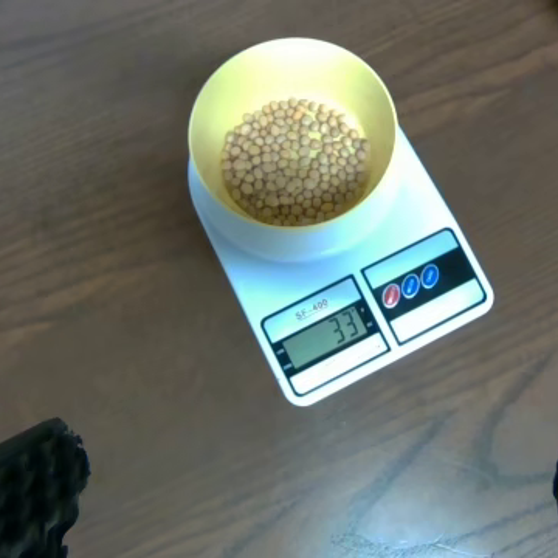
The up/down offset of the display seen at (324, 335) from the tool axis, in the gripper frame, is 102 millimeters down.
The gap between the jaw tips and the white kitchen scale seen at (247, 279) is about 237 millimeters.
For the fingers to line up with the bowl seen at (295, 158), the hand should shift 18 millimeters left.
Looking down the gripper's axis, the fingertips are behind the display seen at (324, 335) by 203 millimeters.
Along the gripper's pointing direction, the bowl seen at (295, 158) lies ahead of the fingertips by 247 millimeters.
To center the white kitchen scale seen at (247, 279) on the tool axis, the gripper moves 50 millimeters left and 71 millimeters down.
